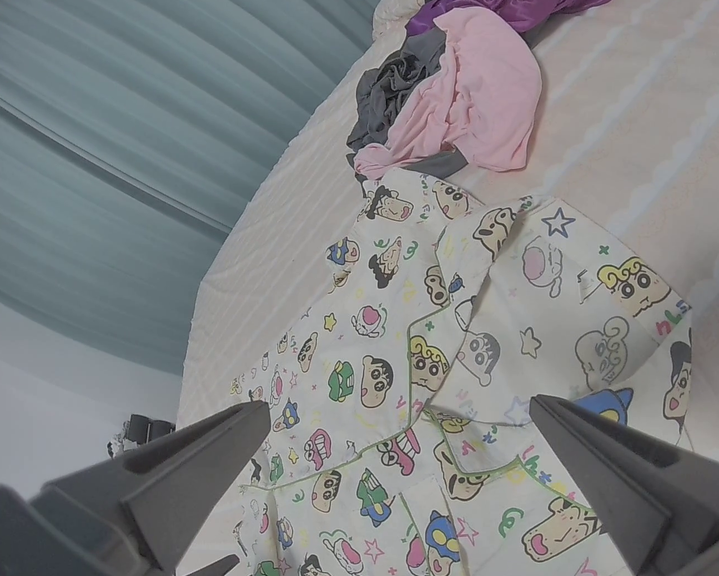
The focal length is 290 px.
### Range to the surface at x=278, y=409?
418 mm.

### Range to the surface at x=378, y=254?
348 mm.

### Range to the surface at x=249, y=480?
418 mm.

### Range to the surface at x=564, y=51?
224 mm.

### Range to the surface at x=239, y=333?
681 mm.

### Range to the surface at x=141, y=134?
1150 mm.

